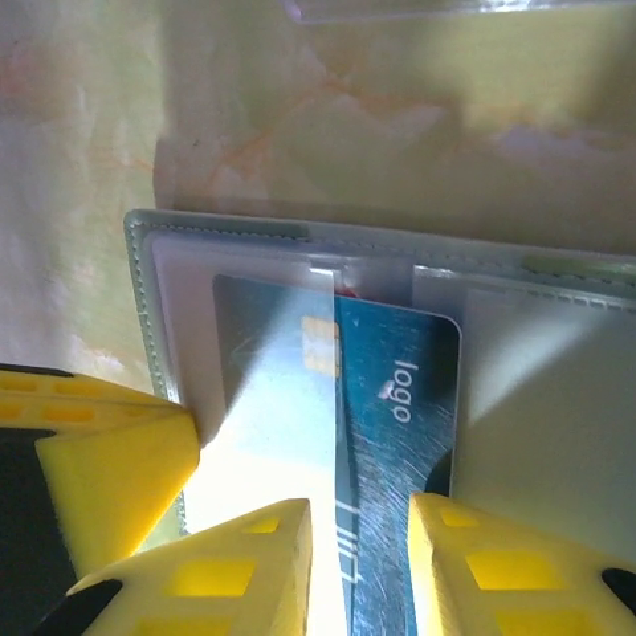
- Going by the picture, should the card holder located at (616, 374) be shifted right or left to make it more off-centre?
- right
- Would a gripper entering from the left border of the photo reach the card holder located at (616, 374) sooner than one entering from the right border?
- no
